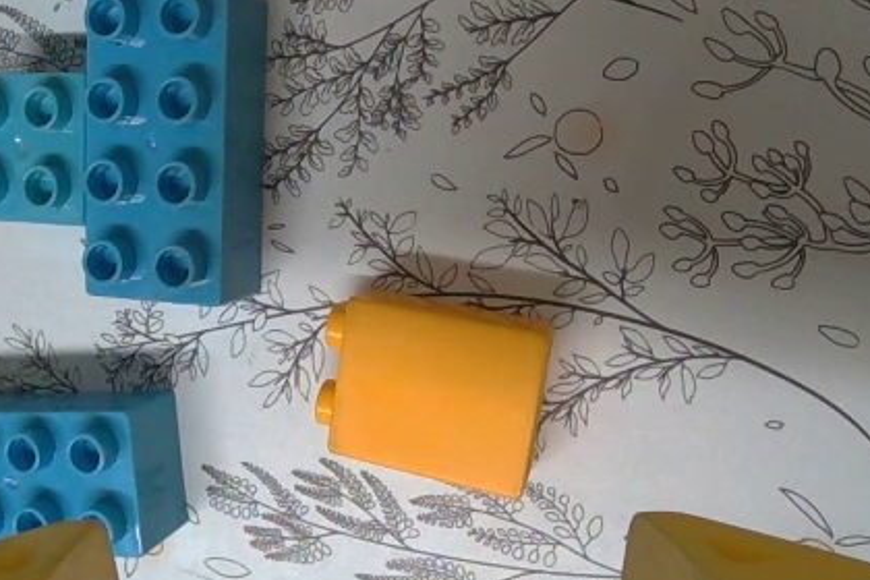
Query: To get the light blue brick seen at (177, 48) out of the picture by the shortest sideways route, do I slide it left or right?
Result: Left.
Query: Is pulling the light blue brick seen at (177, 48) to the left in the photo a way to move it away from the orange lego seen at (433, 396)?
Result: Yes.
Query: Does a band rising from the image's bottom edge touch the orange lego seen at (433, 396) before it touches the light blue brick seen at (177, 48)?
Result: Yes.
